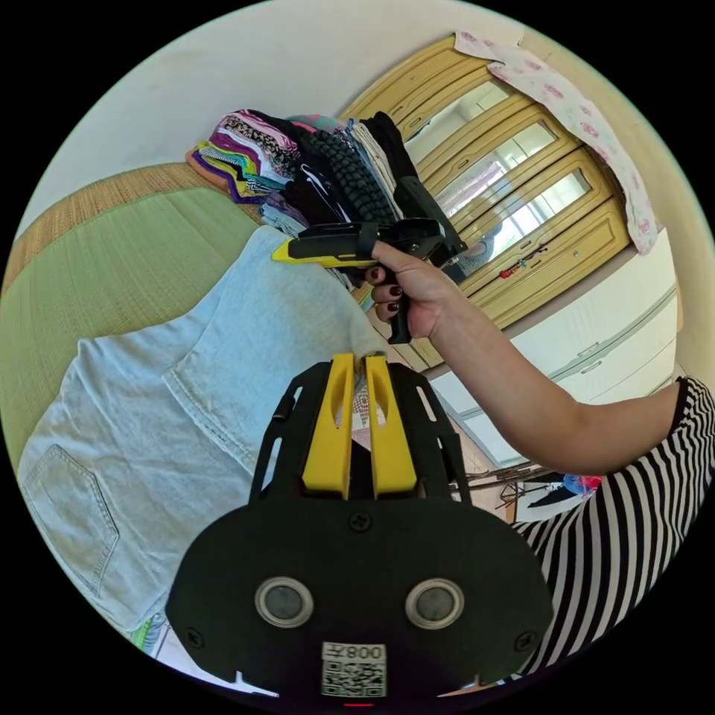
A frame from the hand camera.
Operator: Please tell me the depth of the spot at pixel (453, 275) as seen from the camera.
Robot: 127.3 cm.
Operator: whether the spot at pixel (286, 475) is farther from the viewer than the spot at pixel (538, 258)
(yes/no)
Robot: No.
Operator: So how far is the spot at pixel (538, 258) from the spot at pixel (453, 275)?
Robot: 60.4 cm.
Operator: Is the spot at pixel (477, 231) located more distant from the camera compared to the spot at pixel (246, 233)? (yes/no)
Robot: Yes.
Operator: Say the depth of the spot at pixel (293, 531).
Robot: 4.3 cm.
